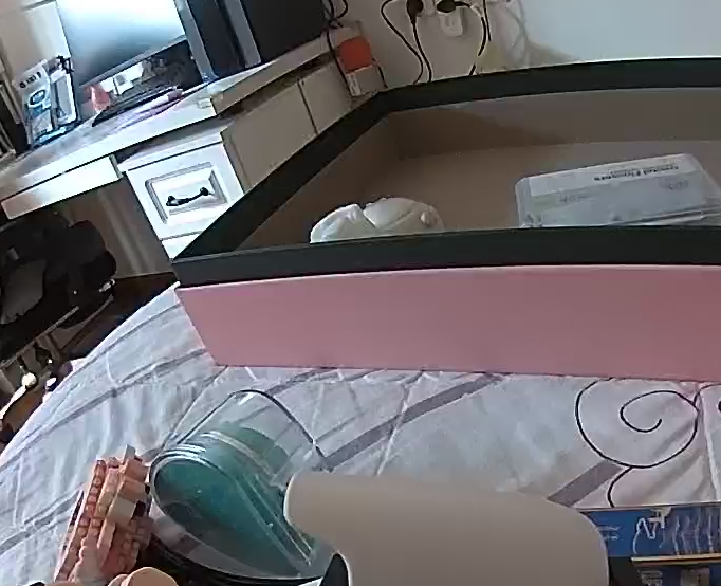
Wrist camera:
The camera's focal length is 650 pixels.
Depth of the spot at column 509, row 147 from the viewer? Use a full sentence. The camera is separated from the spot at column 509, row 147 by 43.0 cm.
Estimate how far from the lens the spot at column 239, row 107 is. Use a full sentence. Looking through the camera, the spot at column 239, row 107 is about 119.9 cm away.
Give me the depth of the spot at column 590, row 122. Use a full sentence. The camera sees the spot at column 590, row 122 at a depth of 39.6 cm.
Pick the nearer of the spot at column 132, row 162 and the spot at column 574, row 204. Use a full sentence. The nearer to the camera, of the spot at column 132, row 162 and the spot at column 574, row 204, is the spot at column 574, row 204.
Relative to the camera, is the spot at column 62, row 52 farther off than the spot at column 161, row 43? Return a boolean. True
